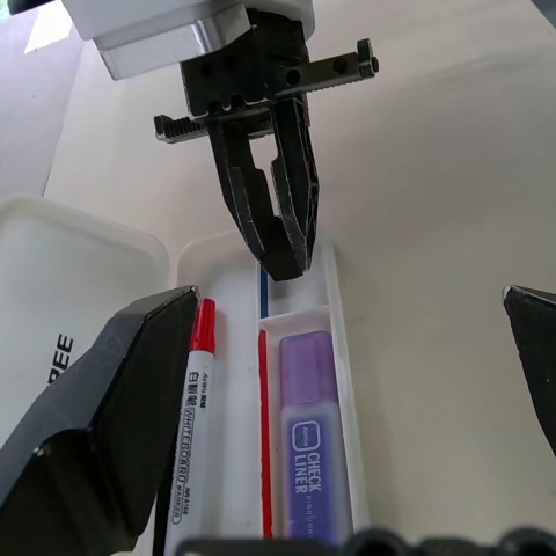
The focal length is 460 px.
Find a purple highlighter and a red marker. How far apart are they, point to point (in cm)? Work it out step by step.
Purple highlighter: at (316, 481), depth ≈ 17.7 cm
Red marker: at (184, 512), depth ≈ 19.0 cm
Difference across the image ≈ 5.8 cm
Depth difference = 19.0 - 17.7 = 1.3 cm
Distance = sqrt(difference across the image^2 + depth difference^2) = sqrt(5.8^2 + 1.3^2) = 5.9 cm
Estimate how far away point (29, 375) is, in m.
0.190
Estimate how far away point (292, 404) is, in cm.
19.7
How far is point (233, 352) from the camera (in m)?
0.232
